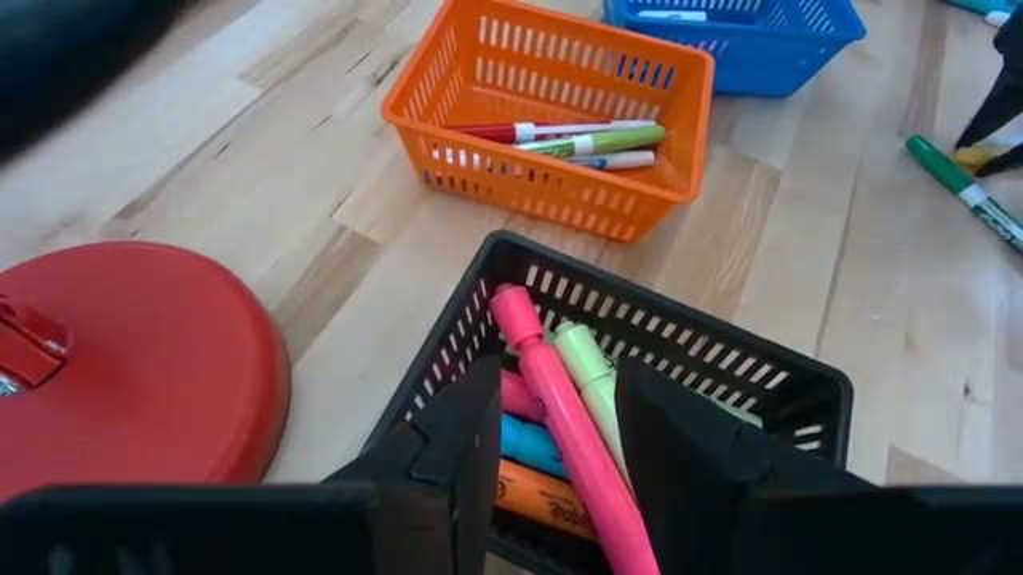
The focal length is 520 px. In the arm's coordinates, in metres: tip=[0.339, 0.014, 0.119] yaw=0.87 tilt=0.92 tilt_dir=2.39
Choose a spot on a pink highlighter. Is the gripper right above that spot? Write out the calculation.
Pink highlighter: pixel (598, 484)
Spot straight below the gripper: (523, 493)
Error right in the image ≈ 0.026 m
Error up in the image ≈ 0.000 m
Image right, in the arm's axes = (cos(yaw), sin(yaw)) = (cos(0.87), sin(0.87)) = (0.645, 0.764)
Image up, in the arm's axes = (-sin(yaw), cos(yaw)) = (-0.764, 0.645)
Move = error right × image right + error up × image up = 0.026 × (0.645, 0.764) + 0.000 × (-0.764, 0.645) = (0.017, 0.020) m
New position = tip + move = (0.339, 0.014) + (0.017, 0.020) = (0.356, 0.034) m
Length of the move = √(0.017² + 0.020²) = 0.026 m
Lined up (within 0.02 m)? 0.026 ≥ 0.02, so no
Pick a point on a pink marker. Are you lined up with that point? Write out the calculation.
Pink marker: pixel (517, 398)
Spot straight below the gripper: (523, 493)
Error right in the image ≈ -0.003 m
Error up in the image ≈ 0.037 m
Image right, in the arm's axes = (cos(yaw), sin(yaw)) = (cos(0.87), sin(0.87)) = (0.645, 0.764)
Image up, in the arm's axes = (-sin(yaw), cos(yaw)) = (-0.764, 0.645)
Move = error right × image right + error up × image up = -0.003 × (0.645, 0.764) + 0.037 × (-0.764, 0.645) = (-0.030, 0.022) m
New position = tip + move = (0.339, 0.014) + (-0.030, 0.022) = (0.309, 0.036) m
Length of the move = √((-0.030)² + 0.022²) = 0.037 m
Lined up (within 0.02 m)? 0.037 ≥ 0.02, so no
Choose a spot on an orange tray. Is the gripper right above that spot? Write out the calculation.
Orange tray: pixel (517, 63)
Spot straight below the gripper: (523, 493)
Error right in the image ≈ -0.003 m
Error up in the image ≈ 0.245 m
Image right, in the arm's axes = (cos(yaw), sin(yaw)) = (cos(0.87), sin(0.87)) = (0.645, 0.764)
Image up, in the arm's axes = (-sin(yaw), cos(yaw)) = (-0.764, 0.645)
Move = error right × image right + error up × image up = -0.003 × (0.645, 0.764) + 0.245 × (-0.764, 0.645) = (-0.189, 0.156) m
New position = tip + move = (0.339, 0.014) + (-0.189, 0.156) = (0.150, 0.170) m
Length of the move = √((-0.189)² + 0.156²) = 0.245 m
Lined up (within 0.02 m)? 0.245 ≥ 0.02, so no
